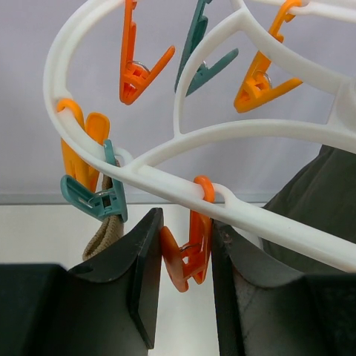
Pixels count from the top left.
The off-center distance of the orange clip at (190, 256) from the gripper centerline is 0.003 m to the right.
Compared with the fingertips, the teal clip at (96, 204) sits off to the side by 0.046 m to the left.
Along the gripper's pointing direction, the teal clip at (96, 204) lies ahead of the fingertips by 0.005 m.
